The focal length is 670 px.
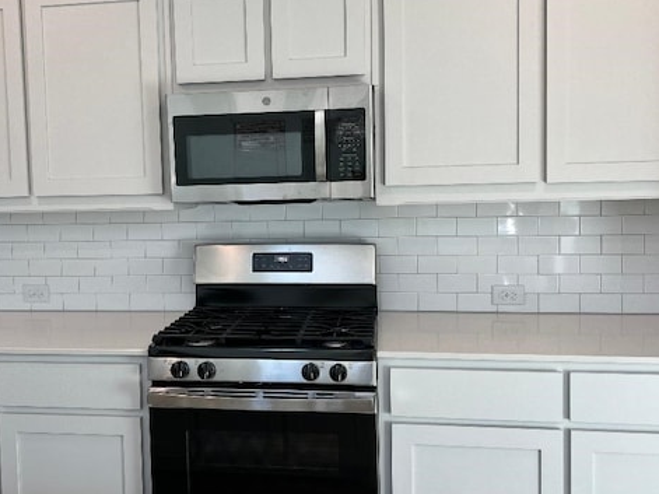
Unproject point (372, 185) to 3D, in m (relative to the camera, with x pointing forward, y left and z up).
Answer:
(2.40, -0.15, 0.22)

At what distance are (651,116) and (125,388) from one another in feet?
6.59

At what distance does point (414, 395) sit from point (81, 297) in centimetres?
159

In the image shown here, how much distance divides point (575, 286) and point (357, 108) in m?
1.16

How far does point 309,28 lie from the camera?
2.37 metres

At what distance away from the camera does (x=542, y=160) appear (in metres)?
2.37

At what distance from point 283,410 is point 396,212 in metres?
0.99

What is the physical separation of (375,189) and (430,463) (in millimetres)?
951

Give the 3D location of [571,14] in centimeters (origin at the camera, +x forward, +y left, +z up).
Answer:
(229, -81, 78)

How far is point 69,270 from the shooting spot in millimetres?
2941

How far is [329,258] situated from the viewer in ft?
8.98

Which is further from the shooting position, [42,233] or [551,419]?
[42,233]

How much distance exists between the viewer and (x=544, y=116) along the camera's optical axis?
2346 millimetres

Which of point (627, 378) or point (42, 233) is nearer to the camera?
point (627, 378)

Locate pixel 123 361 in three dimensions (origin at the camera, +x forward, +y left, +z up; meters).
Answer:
(2.31, 0.71, -0.40)

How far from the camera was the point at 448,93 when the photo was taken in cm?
236

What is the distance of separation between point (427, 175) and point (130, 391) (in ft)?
4.22

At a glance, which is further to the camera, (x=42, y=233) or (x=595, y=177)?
(x=42, y=233)

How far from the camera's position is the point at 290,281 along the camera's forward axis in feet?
9.02

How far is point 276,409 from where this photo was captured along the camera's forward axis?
219 centimetres

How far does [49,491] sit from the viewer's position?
2.38 m
